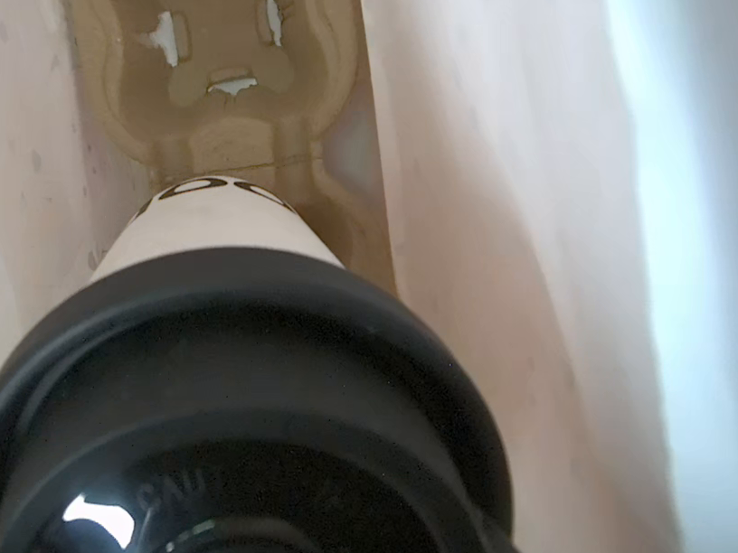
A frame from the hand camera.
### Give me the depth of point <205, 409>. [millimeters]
69 mm

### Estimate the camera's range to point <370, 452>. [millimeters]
75 mm

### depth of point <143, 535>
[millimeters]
73 mm

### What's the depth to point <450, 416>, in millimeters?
92 mm

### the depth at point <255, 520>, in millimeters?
75 mm

